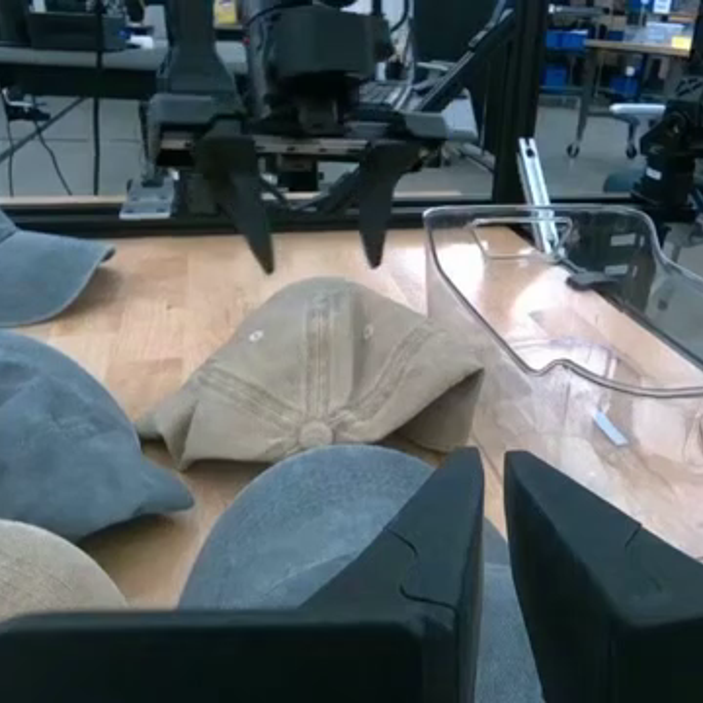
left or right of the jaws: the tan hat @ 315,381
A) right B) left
B) left
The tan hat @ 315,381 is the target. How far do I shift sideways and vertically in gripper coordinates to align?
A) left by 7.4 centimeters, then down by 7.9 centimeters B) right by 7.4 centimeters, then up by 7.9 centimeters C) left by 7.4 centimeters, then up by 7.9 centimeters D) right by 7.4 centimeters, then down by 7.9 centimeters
A) left by 7.4 centimeters, then down by 7.9 centimeters
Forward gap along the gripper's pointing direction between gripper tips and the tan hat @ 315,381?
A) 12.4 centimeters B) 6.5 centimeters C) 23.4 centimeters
C) 23.4 centimeters
